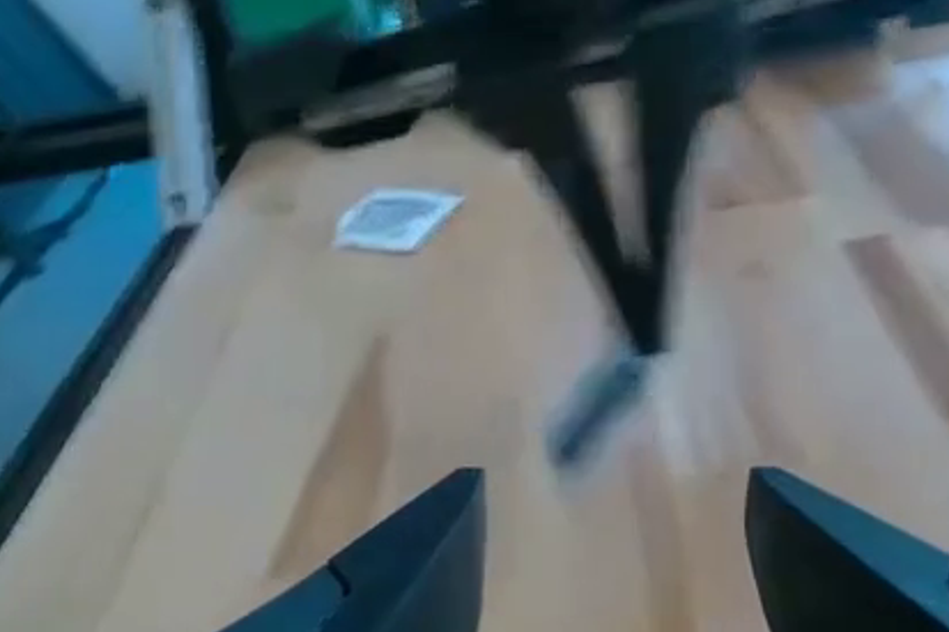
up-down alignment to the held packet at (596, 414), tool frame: 1.9 in down.
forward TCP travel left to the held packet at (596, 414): 5.5 in.
